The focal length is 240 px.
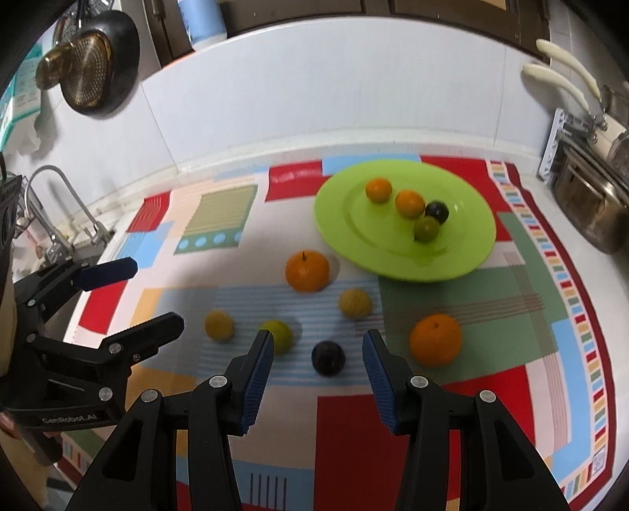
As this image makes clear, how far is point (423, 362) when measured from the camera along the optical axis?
0.155 meters

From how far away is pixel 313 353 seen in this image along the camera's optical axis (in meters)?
0.172

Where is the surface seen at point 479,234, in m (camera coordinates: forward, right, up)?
(0.221, 0.177, 0.039)

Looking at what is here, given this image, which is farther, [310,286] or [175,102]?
[175,102]

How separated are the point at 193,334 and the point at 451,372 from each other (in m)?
0.238

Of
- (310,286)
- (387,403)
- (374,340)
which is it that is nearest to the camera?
(387,403)

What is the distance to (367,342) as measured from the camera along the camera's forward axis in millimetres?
111

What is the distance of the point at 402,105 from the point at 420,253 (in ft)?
0.779

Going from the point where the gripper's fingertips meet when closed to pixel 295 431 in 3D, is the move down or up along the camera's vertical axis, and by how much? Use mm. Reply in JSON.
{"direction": "down", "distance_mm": 84}

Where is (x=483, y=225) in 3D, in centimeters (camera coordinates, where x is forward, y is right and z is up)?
(22.7, 18.9, 5.1)

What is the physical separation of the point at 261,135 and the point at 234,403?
1.240 ft

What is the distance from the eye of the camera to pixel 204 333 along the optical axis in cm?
21.3

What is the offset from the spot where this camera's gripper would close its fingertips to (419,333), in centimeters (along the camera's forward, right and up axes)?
(3.1, 7.2, -0.9)

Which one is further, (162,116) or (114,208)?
(114,208)

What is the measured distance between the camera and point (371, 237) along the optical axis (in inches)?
9.93

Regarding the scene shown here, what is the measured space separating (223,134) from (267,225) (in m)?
0.193

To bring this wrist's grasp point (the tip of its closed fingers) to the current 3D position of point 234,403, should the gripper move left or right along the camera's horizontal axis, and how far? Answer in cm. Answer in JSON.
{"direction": "left", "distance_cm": 3.0}

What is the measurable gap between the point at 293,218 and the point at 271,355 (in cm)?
21.1

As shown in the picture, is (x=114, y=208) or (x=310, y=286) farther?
(x=114, y=208)

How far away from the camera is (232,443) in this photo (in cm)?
14.7

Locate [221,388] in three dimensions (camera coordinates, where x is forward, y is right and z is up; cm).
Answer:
(7.2, -3.3, -4.1)

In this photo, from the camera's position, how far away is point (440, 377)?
160 millimetres

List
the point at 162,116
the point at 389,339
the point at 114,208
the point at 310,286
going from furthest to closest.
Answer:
the point at 114,208 → the point at 162,116 → the point at 310,286 → the point at 389,339

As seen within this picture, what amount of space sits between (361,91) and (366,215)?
193 mm

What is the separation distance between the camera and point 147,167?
36.2 centimetres

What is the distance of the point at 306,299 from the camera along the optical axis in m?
0.223

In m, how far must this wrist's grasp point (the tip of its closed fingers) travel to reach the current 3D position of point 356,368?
0.069
